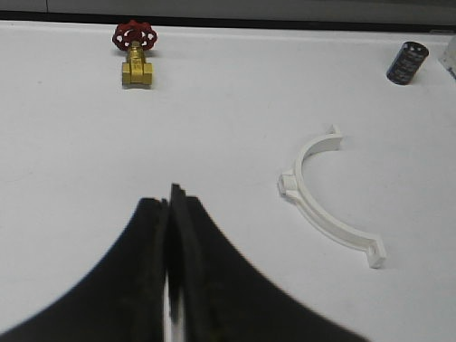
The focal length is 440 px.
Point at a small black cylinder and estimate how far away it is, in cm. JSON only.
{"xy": [413, 53], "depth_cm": 51.6}
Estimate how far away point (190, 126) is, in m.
0.47
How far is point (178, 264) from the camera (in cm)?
9.5
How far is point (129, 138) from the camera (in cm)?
44.8
